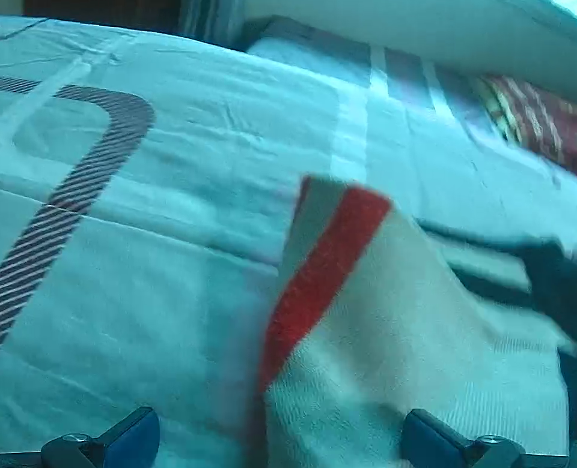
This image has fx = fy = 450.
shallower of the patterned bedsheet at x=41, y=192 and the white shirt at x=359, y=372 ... The white shirt.
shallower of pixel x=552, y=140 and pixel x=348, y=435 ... Pixel x=348, y=435.
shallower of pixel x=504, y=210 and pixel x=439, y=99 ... Pixel x=504, y=210.
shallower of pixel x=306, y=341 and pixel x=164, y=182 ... Pixel x=306, y=341.
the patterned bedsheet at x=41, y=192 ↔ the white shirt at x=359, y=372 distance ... 18.4 cm.
